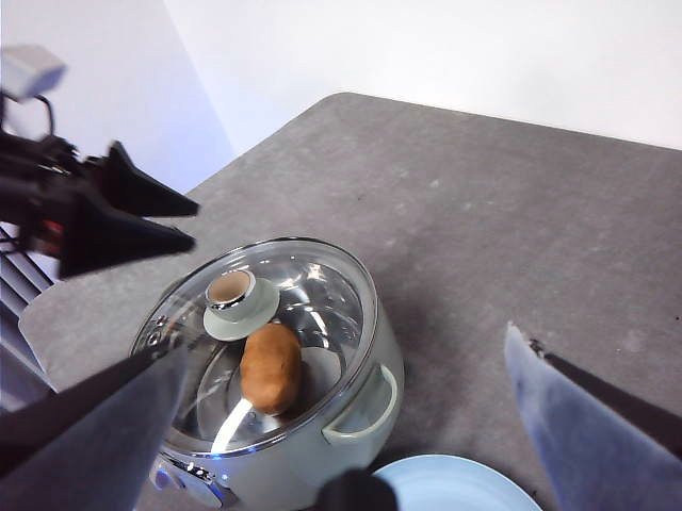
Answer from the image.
- With 0.2 m more along my pointing direction, would I still be short of the lid? Write 1 for yes and 0 for no.
- 1
- How far must I push the gripper forward so the fingertips line up with the potato? A rough figure will do. Tell me briefly.
- 0.27 m ahead.
- State the lateral offset of the lid with respect to the gripper tips. A rough figure will do. Tell me briefly.
- Estimate: 0.05 m to the left.
- I'd like the distance from the camera to the plate at column 427, row 481. A rough figure will do. Answer in a sentence.
- I'd estimate 0.07 m.
- What planar nudge makes the fingers point straight at the potato? A rough figure will do. Answer in a sentence.
- That's 0.07 m to the left and 0.19 m down.
